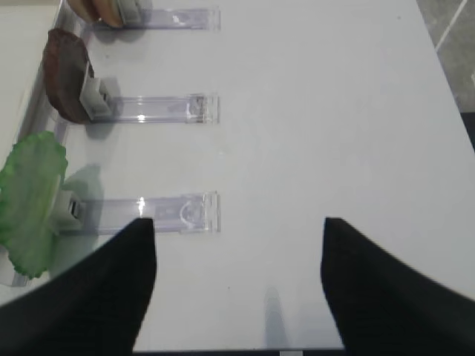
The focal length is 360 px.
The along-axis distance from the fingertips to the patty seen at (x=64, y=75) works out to 23.9 cm.
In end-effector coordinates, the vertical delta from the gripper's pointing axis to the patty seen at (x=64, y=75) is 2.3 cm up.
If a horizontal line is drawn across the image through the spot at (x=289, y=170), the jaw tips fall below it.
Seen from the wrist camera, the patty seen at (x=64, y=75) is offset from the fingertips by 15.8 cm to the left.
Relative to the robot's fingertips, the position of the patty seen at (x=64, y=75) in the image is higher.
